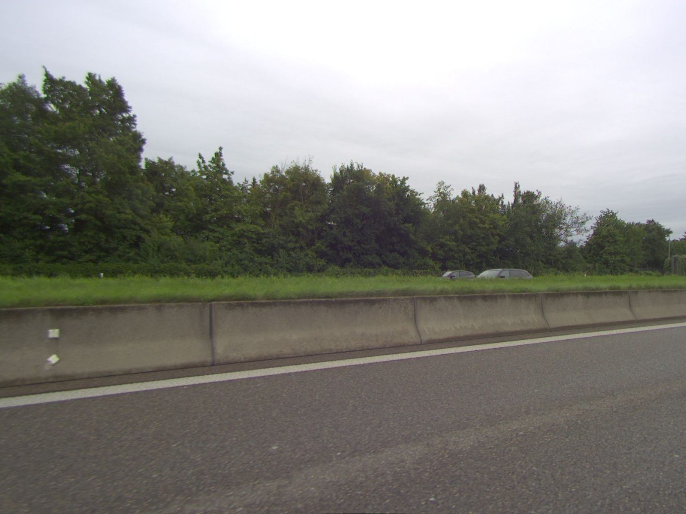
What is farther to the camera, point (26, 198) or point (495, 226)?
point (495, 226)

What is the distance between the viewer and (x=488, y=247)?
50.4m

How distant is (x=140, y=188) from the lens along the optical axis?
117ft

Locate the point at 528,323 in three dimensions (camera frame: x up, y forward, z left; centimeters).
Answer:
(-135, 874, -393)

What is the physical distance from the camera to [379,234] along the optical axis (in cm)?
4808

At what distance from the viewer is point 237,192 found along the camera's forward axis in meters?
38.3

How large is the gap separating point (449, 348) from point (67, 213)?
3655 centimetres

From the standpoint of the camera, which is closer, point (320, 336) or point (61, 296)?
point (61, 296)

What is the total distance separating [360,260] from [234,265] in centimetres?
1240

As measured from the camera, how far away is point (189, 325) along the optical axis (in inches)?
228

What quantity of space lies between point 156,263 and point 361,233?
61.1 feet

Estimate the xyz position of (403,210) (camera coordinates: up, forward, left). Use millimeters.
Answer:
(4894, 45799, -6609)

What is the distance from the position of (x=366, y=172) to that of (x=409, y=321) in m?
37.9

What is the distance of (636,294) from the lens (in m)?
11.0

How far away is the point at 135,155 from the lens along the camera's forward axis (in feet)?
121

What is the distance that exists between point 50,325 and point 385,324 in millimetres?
4681

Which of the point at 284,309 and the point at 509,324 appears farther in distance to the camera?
the point at 509,324

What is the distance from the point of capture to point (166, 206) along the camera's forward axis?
167ft

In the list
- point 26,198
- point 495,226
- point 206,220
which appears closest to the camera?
point 26,198

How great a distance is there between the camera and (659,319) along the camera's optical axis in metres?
10.7

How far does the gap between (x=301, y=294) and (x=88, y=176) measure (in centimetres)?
3137

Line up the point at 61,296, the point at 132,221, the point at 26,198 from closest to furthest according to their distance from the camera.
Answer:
the point at 61,296, the point at 26,198, the point at 132,221

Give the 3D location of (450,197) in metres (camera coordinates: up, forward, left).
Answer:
(6.74, 49.19, -12.77)
